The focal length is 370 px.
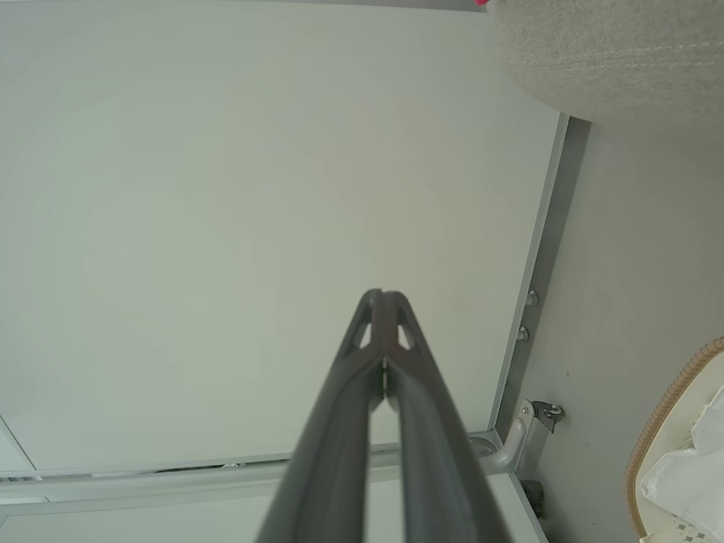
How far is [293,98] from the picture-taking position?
2.077 feet

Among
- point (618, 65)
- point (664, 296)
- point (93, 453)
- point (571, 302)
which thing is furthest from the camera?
point (93, 453)

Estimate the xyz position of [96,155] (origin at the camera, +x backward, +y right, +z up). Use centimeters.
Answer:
(-64.0, -45.2, 19.7)

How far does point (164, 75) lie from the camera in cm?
60.7

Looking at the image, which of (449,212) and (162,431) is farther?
(162,431)

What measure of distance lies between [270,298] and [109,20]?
51.7 cm

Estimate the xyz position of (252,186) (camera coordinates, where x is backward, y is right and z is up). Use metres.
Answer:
(-0.689, -0.199, 0.155)

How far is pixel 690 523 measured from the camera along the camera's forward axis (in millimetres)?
371

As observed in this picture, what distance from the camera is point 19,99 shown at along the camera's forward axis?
59.1cm

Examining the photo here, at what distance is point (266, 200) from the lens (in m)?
0.70

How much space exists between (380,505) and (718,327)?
73.5 centimetres

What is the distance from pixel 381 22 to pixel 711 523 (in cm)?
80.0

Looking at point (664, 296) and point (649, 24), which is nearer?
point (649, 24)

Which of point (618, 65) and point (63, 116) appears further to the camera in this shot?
point (63, 116)

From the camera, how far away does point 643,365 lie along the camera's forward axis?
23.61 inches

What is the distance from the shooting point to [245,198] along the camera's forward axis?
0.70 m

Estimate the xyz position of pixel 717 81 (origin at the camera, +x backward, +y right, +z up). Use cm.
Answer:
(-17.3, 17.6, 9.5)

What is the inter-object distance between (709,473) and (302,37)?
797mm

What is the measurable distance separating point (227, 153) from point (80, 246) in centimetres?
33.8

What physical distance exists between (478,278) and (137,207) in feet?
2.23

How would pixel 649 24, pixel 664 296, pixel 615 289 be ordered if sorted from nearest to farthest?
pixel 649 24 → pixel 664 296 → pixel 615 289

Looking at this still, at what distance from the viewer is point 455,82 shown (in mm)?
627

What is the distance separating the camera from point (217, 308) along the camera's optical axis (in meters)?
0.78
